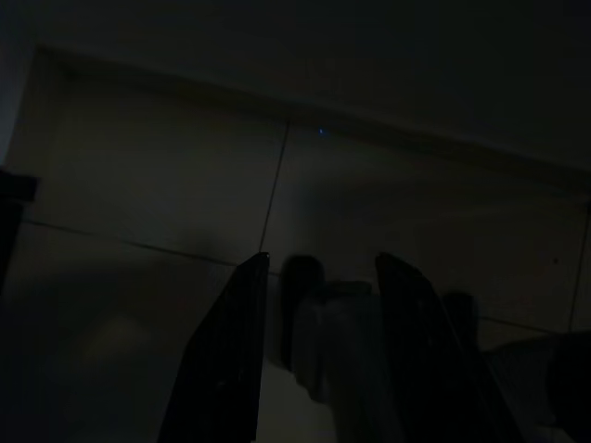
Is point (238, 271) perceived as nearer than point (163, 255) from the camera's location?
Yes

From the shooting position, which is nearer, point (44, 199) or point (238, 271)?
point (238, 271)

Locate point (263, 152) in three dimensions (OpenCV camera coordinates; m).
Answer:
(-0.052, -0.114, 0.614)

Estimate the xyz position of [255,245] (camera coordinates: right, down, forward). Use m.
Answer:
(-0.065, 0.039, 0.608)

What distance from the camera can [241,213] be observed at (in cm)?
60.7

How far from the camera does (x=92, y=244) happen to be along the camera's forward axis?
59.3cm

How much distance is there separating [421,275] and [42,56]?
615 mm

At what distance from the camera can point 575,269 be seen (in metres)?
0.646

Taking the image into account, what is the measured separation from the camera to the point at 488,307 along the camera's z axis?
628mm

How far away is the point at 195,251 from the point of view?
0.599m

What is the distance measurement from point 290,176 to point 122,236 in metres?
0.289

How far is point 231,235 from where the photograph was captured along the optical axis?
0.604 m

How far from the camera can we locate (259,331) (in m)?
0.083

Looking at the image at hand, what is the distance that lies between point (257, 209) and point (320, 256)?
12.9 centimetres

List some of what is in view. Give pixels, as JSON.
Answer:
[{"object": "dim tiled floor", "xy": [138, 184]}]

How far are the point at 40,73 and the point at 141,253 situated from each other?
0.969 feet

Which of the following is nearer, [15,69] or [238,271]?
[238,271]

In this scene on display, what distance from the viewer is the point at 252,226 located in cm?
60.8
